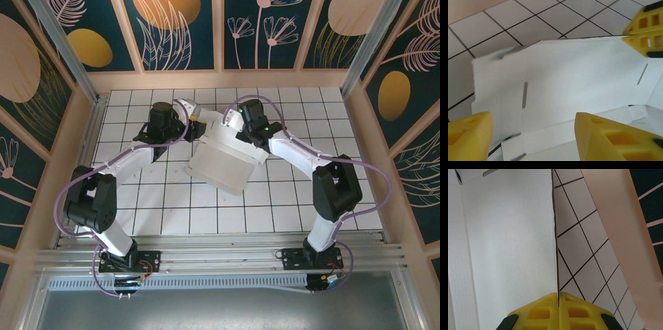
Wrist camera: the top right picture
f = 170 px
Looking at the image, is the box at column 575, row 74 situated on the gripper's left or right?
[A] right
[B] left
[A]
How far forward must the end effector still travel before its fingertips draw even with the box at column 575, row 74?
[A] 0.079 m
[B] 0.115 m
[B]
